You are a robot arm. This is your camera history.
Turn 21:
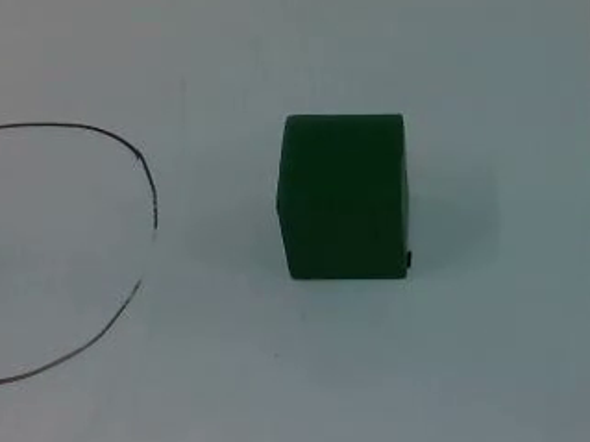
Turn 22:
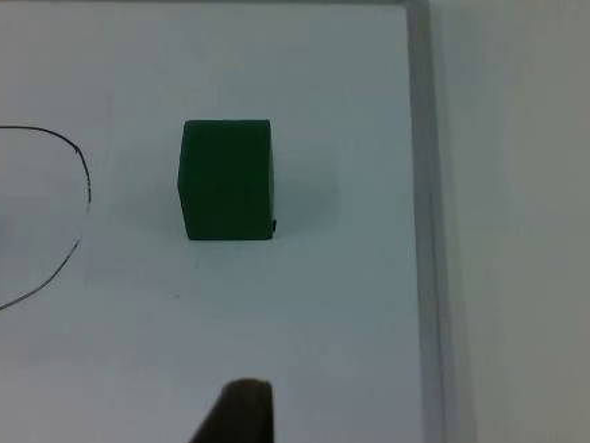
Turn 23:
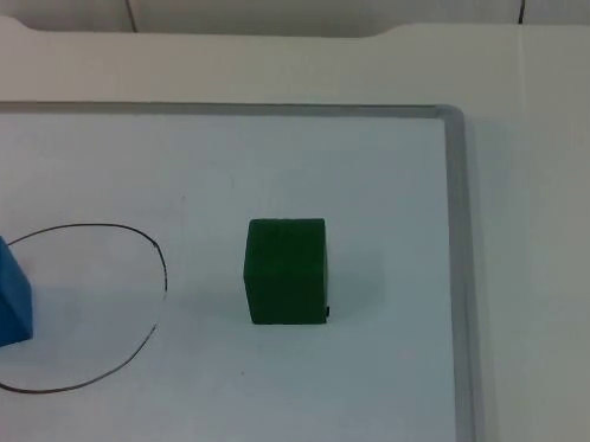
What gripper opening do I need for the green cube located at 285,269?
2.0 inches
